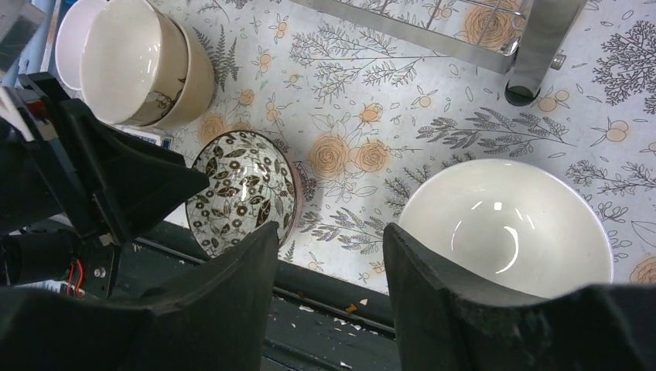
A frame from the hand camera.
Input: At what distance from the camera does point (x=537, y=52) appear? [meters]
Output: 0.182 m
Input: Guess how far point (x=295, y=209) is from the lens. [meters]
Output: 0.279 m
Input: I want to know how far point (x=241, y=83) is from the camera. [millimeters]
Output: 357 mm
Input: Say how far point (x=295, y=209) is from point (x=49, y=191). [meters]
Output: 0.161 m
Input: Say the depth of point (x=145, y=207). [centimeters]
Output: 24.2 cm
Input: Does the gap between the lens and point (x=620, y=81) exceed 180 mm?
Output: Yes
